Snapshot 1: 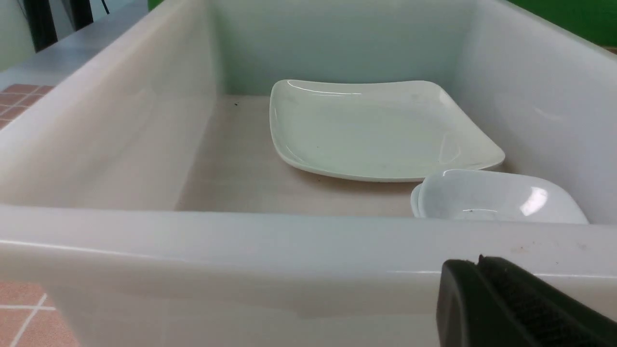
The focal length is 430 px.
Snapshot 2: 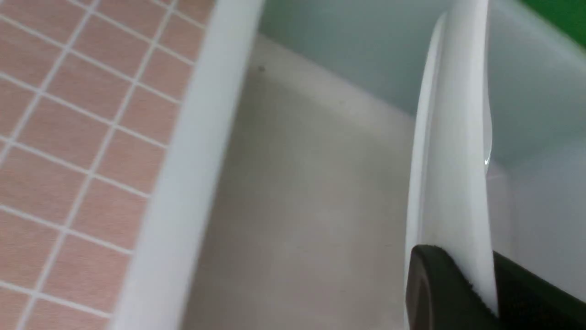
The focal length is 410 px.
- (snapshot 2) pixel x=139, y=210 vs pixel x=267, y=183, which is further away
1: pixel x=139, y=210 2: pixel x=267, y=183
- 2
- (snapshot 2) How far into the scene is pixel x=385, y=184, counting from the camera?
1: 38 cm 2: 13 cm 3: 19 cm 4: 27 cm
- 1
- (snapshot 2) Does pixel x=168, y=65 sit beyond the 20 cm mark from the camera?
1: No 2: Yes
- 2
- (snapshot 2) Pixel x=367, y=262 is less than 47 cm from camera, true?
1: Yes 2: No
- 1
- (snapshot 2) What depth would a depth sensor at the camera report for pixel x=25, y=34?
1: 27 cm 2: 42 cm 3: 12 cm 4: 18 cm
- 1
